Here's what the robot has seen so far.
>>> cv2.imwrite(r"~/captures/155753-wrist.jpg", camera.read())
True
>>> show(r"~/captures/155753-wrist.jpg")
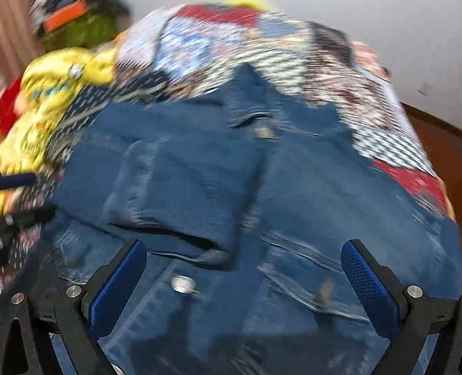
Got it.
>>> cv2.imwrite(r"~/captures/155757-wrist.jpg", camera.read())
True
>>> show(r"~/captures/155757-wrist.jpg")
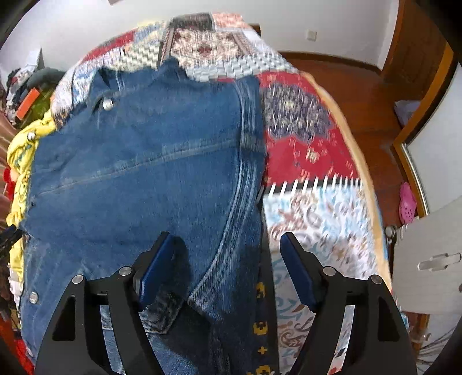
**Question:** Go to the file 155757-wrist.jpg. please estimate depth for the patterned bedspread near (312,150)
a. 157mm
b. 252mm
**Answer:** a

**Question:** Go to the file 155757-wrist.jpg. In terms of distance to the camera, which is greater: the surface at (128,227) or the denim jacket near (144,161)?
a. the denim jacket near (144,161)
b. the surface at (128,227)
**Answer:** a

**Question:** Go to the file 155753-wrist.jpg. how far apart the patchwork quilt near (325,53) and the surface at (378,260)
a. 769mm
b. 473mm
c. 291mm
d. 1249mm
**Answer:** b

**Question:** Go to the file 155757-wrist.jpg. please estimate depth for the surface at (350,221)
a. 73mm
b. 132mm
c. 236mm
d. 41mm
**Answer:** b

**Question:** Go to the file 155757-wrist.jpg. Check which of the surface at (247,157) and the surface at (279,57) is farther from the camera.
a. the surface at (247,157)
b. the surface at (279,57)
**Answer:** b

